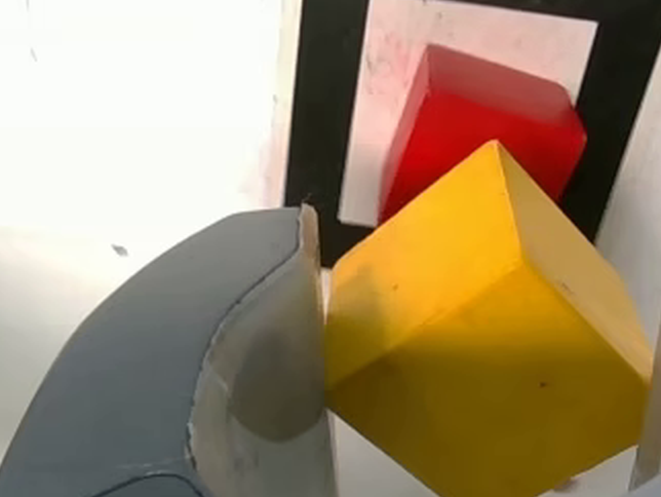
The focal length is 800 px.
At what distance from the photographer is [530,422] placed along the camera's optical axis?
0.120 m

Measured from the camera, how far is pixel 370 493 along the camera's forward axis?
307 mm

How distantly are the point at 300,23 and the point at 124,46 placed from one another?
52 millimetres

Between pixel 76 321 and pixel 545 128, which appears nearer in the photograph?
pixel 545 128

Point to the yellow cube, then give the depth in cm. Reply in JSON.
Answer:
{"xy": [487, 337], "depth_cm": 11.5}

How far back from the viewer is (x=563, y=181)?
195 mm

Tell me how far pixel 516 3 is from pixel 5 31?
5.70 inches

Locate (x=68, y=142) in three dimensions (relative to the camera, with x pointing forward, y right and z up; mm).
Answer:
(249, -81, 33)

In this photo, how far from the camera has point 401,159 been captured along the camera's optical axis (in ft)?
0.644

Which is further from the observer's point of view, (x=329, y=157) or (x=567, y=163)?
(x=329, y=157)

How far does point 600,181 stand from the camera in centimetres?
23.8

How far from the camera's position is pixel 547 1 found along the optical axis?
21.6 cm

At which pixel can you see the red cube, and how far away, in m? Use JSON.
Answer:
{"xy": [487, 122], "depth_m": 0.191}

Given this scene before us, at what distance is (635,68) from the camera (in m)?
0.222

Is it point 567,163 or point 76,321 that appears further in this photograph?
point 76,321

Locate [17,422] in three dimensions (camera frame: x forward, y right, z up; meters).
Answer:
(0.309, -0.123, -0.068)

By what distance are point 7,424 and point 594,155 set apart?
0.780 feet

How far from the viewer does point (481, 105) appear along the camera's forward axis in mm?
191

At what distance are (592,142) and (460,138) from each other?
0.198 feet
